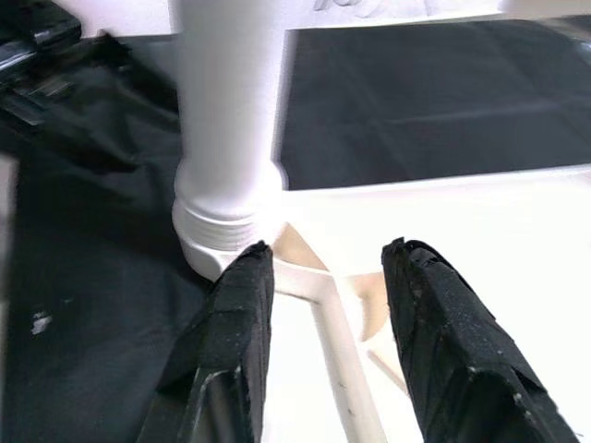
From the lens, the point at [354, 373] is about 19.2 centimetres away.
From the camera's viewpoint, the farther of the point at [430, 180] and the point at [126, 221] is the point at [430, 180].
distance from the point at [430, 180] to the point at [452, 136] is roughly 7.1 centimetres
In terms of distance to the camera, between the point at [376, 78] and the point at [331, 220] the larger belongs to the point at [376, 78].
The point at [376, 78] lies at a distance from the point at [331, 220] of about 20.0 centimetres.
